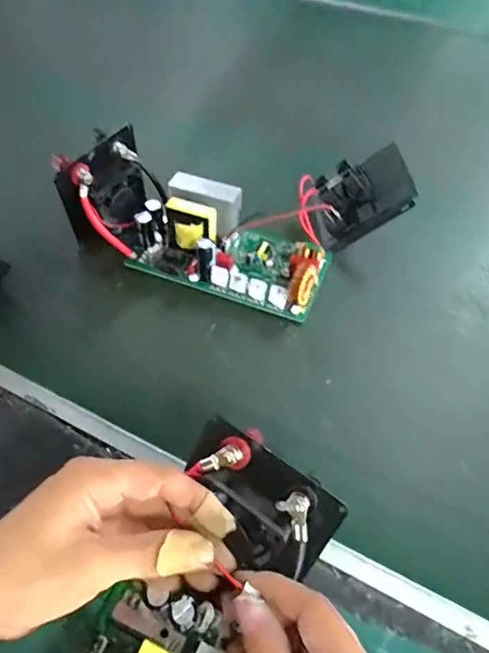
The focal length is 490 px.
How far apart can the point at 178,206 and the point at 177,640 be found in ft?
1.184

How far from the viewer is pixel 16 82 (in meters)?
1.461

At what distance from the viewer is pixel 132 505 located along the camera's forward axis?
0.843ft

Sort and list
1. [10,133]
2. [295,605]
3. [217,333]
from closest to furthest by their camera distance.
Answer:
[295,605] → [217,333] → [10,133]

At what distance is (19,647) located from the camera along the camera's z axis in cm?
29.4

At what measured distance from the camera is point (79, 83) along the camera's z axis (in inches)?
58.48

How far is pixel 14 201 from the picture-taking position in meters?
1.768

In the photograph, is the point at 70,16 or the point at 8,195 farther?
the point at 8,195

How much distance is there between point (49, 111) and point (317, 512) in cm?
159.5

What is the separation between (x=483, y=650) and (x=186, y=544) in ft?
0.687

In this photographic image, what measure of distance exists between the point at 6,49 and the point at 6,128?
0.937ft

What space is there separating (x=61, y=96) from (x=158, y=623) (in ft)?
4.947

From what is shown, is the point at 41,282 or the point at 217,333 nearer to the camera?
the point at 217,333

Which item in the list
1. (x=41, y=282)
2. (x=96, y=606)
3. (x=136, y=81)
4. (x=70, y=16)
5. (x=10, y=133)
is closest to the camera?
(x=96, y=606)

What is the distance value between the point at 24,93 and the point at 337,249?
1.396 meters

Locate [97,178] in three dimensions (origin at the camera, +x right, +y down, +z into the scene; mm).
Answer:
(-141, -140, 475)

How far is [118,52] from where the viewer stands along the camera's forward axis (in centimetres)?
135.6

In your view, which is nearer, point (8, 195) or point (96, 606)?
point (96, 606)

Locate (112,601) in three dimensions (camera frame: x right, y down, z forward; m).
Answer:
(-0.087, 0.181, 0.305)

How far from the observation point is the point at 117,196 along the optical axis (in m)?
0.490

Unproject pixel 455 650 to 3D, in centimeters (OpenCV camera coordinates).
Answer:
(13.1, 20.2, 29.7)

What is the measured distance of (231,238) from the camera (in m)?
0.513

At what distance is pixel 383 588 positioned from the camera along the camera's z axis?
0.318m
